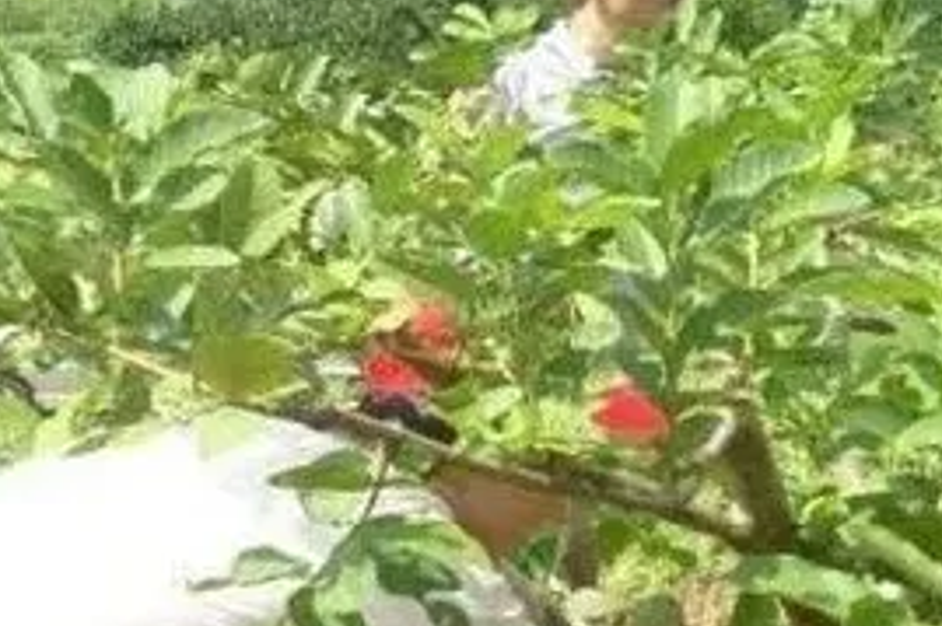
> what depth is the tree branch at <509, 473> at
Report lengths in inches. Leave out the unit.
131.4
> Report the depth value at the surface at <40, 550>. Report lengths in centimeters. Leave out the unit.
362.2
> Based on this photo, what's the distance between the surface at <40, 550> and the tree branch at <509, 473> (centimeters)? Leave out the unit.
53.0
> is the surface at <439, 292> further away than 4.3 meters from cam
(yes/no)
no
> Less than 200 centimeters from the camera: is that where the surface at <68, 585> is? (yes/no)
no
